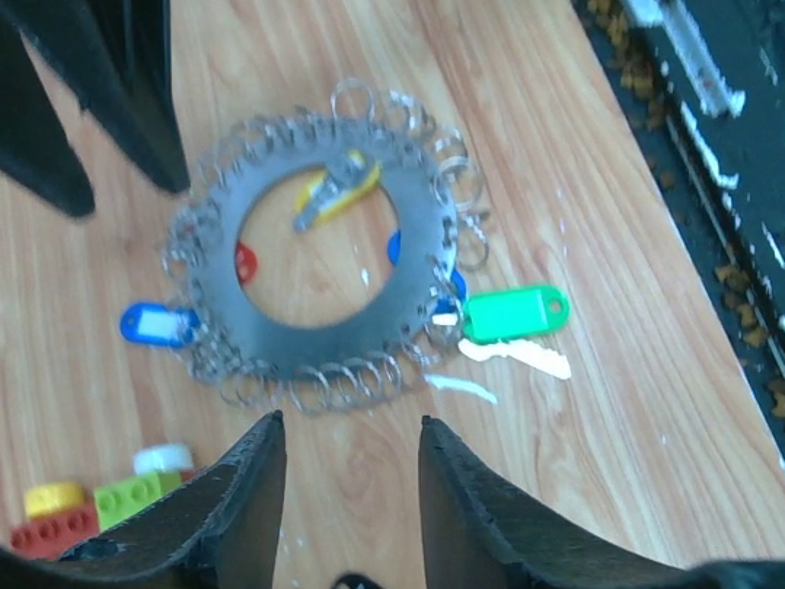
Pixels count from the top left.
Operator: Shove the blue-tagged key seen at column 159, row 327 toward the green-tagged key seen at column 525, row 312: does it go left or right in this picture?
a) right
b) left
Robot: a
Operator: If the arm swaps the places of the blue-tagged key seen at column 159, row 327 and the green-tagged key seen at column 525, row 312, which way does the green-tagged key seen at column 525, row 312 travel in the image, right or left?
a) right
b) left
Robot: b
